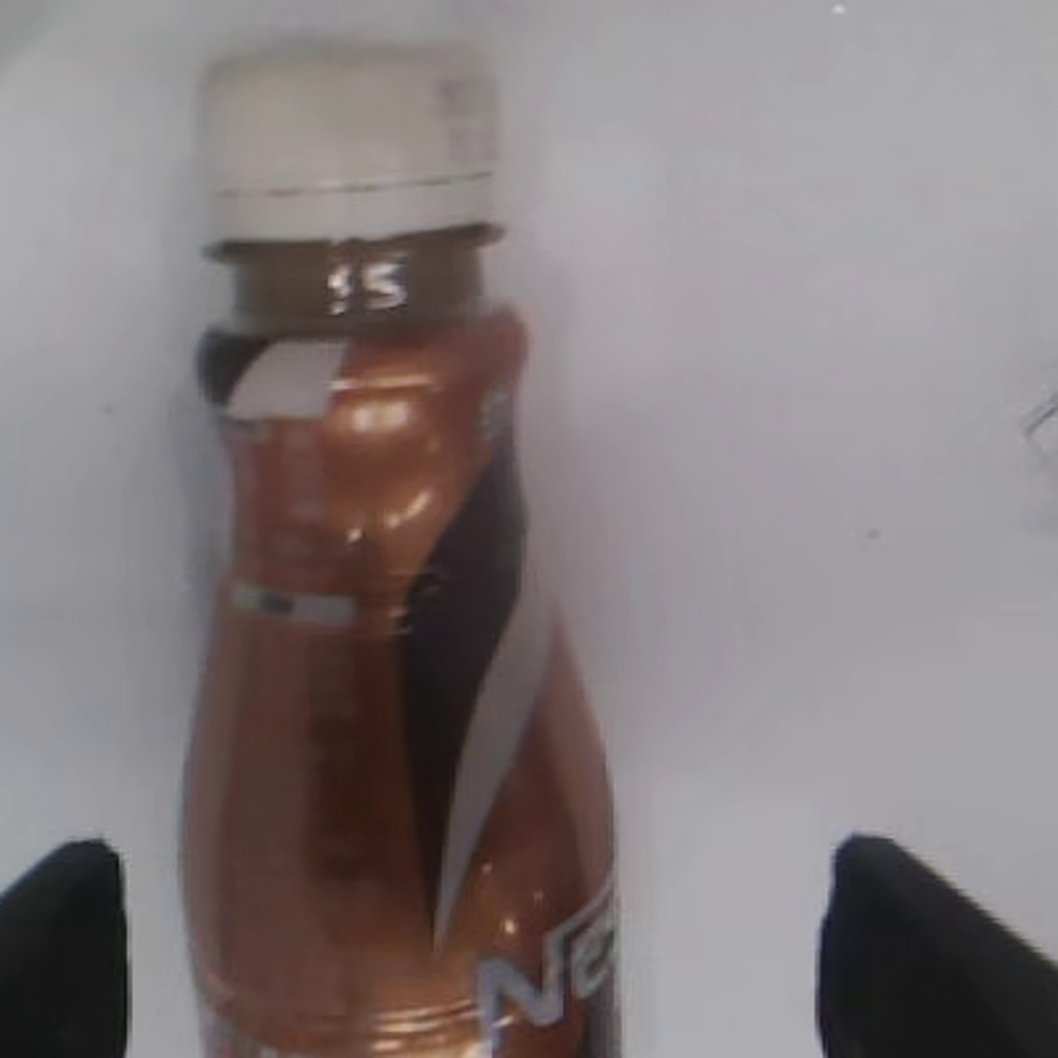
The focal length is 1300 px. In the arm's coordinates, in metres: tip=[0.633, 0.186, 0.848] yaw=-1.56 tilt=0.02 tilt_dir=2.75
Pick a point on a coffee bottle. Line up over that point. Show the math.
Coffee bottle: pixel (398, 871)
Spot straight below the gripper: (474, 796)
Gap right in the image: about -0.009 m
Gap up in the image: about -0.008 m
Image right, in the arm's axes = (cos(yaw), sin(yaw)) = (cos(-1.56), sin(-1.56)) = (0.011, -1.000)
Image up, in the arm's axes = (-sin(yaw), cos(yaw)) = (1.000, 0.011)
Move = gap right * image right + gap up * image up = -0.009 * (0.011, -1.000) + (-0.008) * (1.000, 0.011) = (-0.008, 0.009) m
Goal = tip + move = (0.633, 0.186) + (-0.008, 0.009) = (0.625, 0.195) m
Distance to move = sqrt((-0.008)^2 + 0.009^2) = 0.012 m
Lined up before moving (within 0.02 m)? 0.012 < 0.02, so yes
